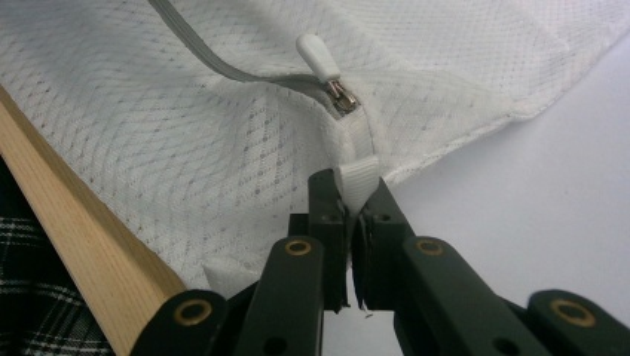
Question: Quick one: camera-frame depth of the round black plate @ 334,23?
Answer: Not in frame

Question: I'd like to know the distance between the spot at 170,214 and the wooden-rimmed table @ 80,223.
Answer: 0.047 metres

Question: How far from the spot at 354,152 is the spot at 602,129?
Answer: 0.202 metres

